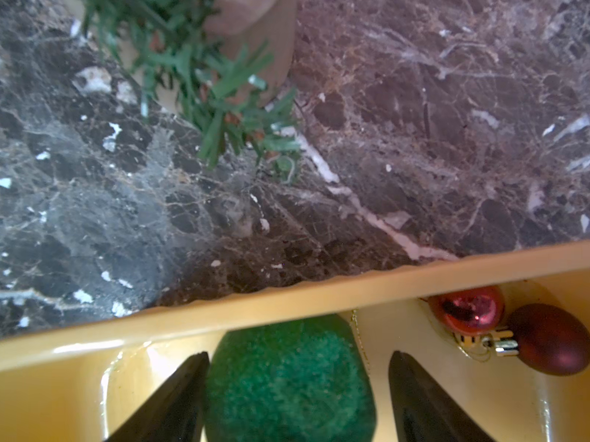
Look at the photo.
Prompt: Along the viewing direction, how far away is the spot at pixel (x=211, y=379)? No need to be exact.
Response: 0.08 metres.

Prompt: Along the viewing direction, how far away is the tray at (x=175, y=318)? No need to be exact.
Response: 0.05 metres.

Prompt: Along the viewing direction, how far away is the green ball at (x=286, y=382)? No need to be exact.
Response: 0.07 metres.

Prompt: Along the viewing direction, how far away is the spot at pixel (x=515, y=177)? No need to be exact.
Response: 0.13 metres.

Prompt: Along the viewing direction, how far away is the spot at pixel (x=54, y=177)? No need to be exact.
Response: 0.11 metres.

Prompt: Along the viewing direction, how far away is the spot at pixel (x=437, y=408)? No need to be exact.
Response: 0.06 metres.

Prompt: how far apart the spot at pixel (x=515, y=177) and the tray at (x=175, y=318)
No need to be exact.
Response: 0.16 metres.

